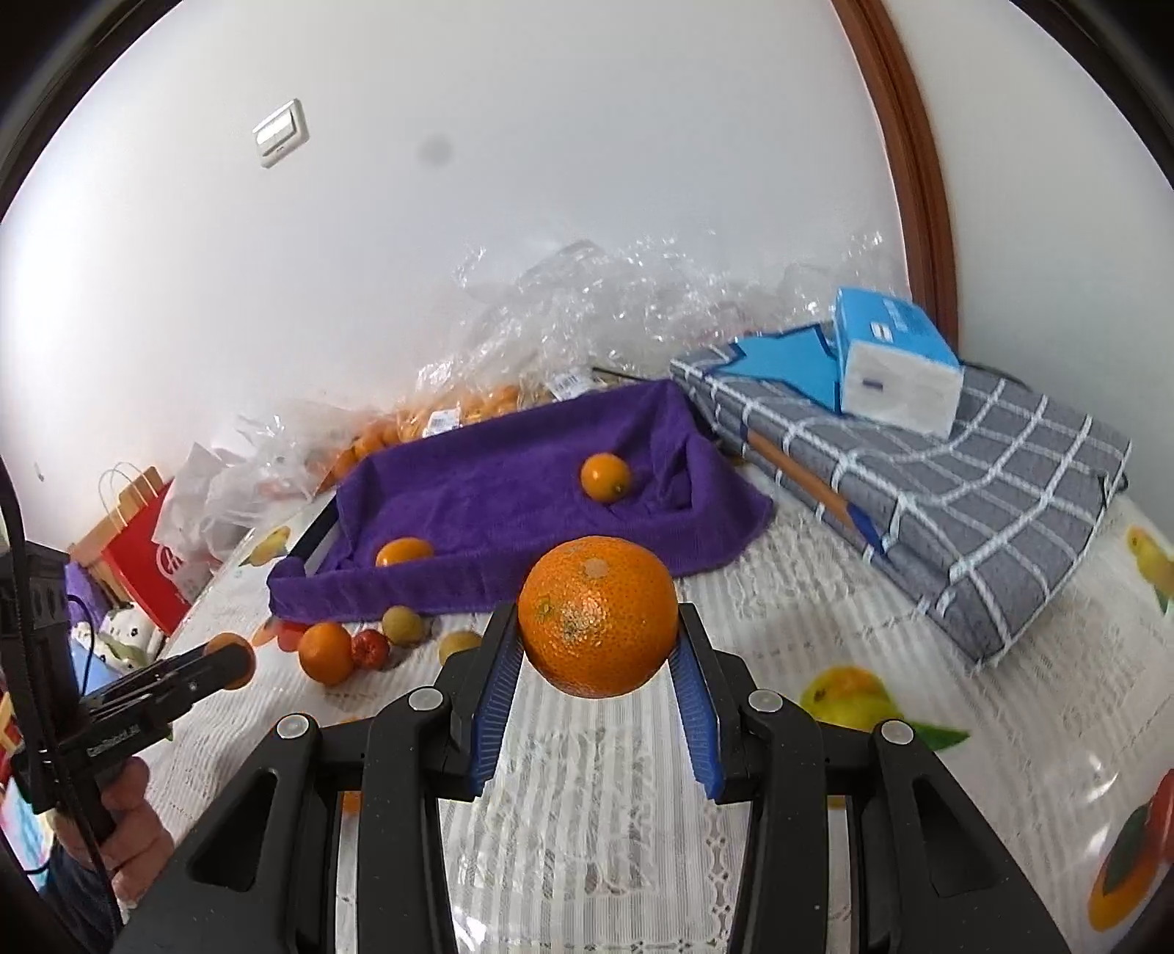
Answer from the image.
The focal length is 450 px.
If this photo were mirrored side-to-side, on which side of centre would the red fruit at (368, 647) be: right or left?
right

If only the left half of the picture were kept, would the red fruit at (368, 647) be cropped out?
no

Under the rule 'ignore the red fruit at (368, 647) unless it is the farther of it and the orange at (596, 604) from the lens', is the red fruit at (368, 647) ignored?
no

